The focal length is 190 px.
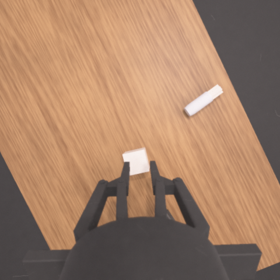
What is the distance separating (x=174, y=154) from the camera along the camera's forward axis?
243 mm

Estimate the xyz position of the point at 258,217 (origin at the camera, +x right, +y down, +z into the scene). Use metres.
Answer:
(0.151, 0.099, 0.241)

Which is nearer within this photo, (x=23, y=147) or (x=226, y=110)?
(x=226, y=110)

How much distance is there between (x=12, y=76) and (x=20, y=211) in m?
0.18

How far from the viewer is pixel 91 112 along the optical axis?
0.25 m

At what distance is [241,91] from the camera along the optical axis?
0.23 m

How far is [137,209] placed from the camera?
0.25 m

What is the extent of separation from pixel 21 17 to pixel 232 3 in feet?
0.88

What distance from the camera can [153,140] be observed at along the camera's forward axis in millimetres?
244

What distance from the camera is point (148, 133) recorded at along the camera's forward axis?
0.24m

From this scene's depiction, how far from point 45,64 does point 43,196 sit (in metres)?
0.18

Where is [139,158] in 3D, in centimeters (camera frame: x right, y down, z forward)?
(-0.1, 2.2, 22.0)

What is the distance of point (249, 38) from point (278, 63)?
1.84 inches

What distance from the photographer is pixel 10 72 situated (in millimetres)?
251

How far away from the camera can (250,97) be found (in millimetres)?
234
